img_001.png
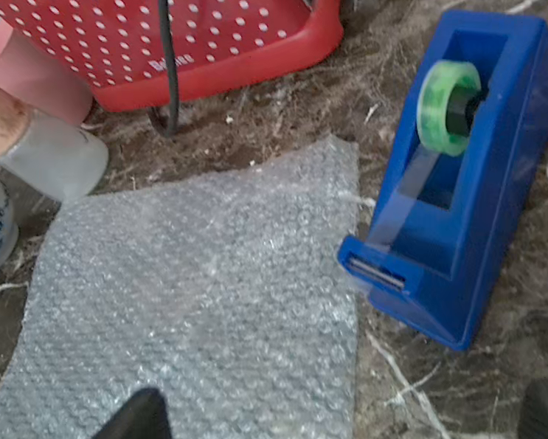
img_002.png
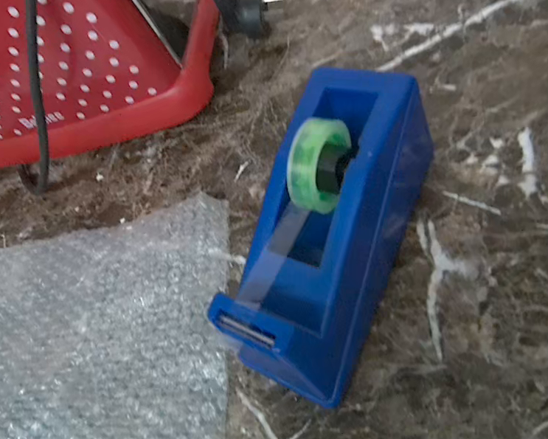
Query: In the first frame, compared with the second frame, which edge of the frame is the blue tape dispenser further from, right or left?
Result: left
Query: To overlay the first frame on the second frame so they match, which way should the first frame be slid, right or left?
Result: left
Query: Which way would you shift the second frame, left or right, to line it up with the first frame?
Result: right
